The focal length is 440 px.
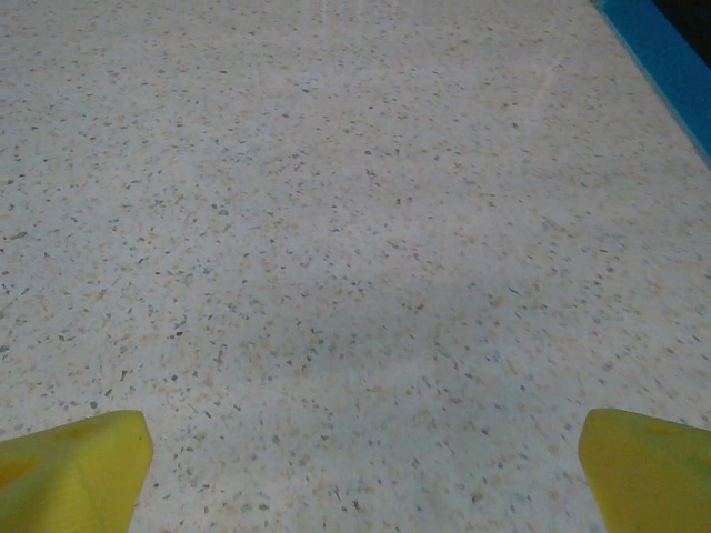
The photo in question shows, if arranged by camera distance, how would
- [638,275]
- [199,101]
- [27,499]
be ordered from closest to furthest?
[27,499] < [638,275] < [199,101]

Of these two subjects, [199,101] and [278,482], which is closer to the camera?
[278,482]

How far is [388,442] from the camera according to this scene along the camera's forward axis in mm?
177

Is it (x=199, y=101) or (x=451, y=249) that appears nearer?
(x=451, y=249)

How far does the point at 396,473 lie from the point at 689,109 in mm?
313

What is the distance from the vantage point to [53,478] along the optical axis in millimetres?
66

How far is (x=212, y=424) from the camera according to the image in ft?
0.580

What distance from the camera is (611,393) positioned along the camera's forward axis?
0.627 feet

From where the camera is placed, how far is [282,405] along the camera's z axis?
0.597 ft

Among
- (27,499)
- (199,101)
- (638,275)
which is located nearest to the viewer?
(27,499)

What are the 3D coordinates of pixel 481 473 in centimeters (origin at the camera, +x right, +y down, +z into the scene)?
(5.0, 8.1, 17.2)

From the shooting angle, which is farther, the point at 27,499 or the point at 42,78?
the point at 42,78

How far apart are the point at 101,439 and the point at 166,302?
0.435 feet

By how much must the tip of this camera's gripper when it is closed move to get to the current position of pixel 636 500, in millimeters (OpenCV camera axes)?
(48, 6, -17)

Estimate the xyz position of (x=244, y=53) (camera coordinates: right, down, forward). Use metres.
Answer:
(-0.077, -0.150, 0.297)

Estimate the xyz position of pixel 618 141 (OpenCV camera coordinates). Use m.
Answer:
(0.165, -0.082, 0.272)

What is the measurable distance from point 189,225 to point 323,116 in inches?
4.28

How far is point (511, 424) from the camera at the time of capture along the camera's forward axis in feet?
0.598

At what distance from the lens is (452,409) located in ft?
0.605

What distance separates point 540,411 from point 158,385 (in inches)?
6.44

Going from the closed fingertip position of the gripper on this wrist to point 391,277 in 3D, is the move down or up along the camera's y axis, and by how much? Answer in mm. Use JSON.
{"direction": "up", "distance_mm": 32}

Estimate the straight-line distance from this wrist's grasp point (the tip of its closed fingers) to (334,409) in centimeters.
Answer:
9.3

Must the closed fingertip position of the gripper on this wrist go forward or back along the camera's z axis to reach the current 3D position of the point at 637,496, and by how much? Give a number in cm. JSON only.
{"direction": "back", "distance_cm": 1.7}

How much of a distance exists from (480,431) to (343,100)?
0.690 feet

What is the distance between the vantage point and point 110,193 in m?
0.233

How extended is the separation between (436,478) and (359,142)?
18.4cm

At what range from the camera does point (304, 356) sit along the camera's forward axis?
7.60 inches
